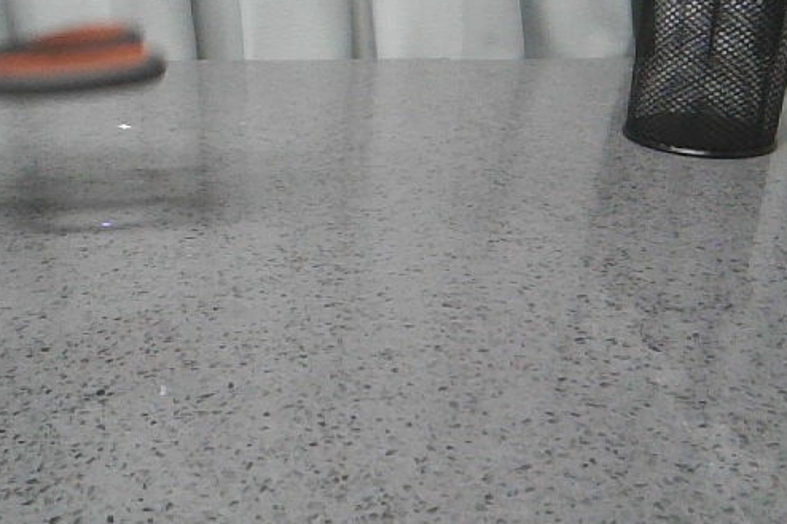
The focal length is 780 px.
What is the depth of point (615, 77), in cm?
71.3
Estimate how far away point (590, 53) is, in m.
0.710
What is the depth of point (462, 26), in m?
0.657
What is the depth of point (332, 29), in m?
0.669
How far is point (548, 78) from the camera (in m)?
0.721
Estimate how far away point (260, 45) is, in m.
0.672
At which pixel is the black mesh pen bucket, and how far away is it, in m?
(716, 86), 0.409 m
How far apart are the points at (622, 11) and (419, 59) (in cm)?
18.7
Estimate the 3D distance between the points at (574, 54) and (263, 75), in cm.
28.1
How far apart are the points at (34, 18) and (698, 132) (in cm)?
56.7
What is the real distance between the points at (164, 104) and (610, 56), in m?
0.402
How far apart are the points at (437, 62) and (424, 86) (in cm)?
2.3
